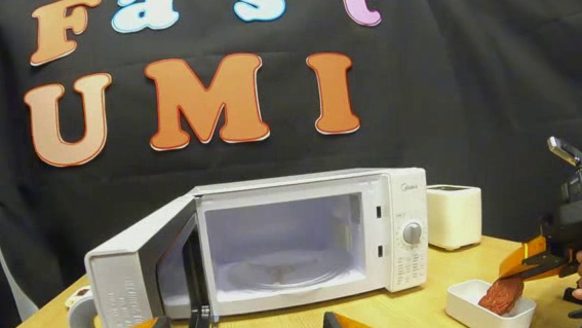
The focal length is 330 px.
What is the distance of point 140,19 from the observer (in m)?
0.931

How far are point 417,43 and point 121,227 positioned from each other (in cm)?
134.1

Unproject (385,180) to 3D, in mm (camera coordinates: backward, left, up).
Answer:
(-550, -164, -30)

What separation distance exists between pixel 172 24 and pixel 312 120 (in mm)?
598

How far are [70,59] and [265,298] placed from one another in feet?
3.278

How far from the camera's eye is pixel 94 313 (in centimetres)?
15.2

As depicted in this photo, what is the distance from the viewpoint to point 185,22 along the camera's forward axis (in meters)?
0.972

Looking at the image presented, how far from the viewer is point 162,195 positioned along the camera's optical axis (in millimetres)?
923

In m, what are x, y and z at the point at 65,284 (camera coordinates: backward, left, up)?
(-0.864, 0.766, -0.470)

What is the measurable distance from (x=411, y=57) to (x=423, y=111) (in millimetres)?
257

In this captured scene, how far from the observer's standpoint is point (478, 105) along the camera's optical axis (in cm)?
110.9

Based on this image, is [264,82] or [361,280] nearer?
[361,280]

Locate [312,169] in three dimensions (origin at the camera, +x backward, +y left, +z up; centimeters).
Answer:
(-106.4, -7.1, -1.8)

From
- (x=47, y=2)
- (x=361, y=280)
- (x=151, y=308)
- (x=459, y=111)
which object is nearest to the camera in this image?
(x=151, y=308)

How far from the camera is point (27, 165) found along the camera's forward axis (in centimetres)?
80.6

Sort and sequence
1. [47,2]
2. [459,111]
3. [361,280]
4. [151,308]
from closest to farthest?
[151,308] → [361,280] → [47,2] → [459,111]

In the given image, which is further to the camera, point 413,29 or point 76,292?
point 413,29

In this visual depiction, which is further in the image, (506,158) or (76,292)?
(506,158)

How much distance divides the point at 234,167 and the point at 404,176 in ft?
1.903

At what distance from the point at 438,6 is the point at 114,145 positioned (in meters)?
1.459

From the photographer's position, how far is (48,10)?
32.40 inches

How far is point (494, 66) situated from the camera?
1091mm

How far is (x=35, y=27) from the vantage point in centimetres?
80.4
